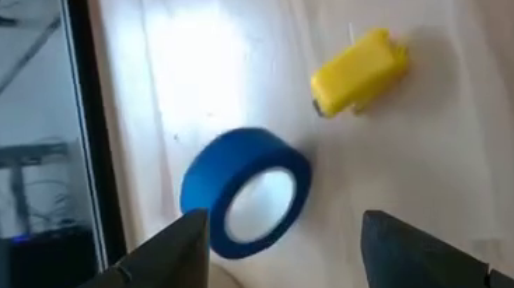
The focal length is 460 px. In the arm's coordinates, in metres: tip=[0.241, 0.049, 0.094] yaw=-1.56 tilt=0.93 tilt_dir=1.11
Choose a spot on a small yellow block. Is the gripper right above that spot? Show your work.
Small yellow block: at (359, 73)
Going straight down, the gripper lands at: (471, 214)
Error right in the picture ≈ -0.031 m
Error up in the picture ≈ 0.055 m
Picture right, in the arm's axes = (cos(yaw), sin(yaw)) = (cos(-1.56), sin(-1.56)) = (0.011, -1.000)
Picture up, in the arm's axes = (-sin(yaw), cos(yaw)) = (1.000, 0.011)
Move = error right × picture right + error up × picture up = -0.031 × (0.011, -1.000) + 0.055 × (1.000, 0.011) = (0.055, 0.032) m
Goal = tip + move = (0.241, 0.049) + (0.055, 0.032) = (0.296, 0.081) m
Length of the move = √(0.055² + 0.032²) = 0.064 m
Lined up (within 0.02 m)? 0.064 ≥ 0.02, so no
